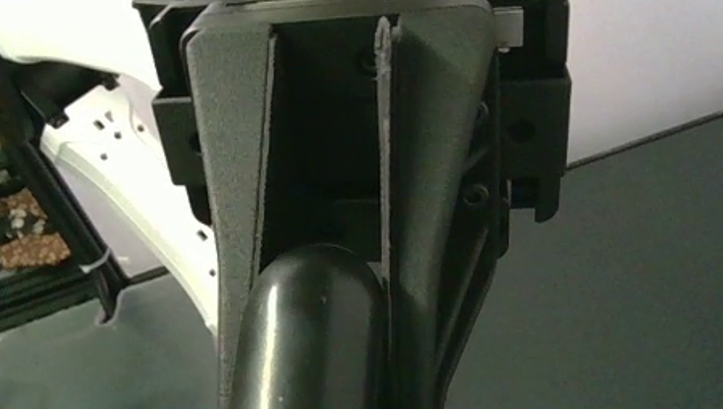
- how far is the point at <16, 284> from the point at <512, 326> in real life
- 69.1 centimetres
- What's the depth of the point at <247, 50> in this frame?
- 14.7 centimetres
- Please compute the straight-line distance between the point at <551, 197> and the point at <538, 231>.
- 53.0 centimetres
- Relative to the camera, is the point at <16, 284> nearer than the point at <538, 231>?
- Nope
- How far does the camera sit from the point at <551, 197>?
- 18.7 centimetres
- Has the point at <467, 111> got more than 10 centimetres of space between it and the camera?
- Yep
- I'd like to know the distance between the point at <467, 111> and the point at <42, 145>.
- 41.1 centimetres
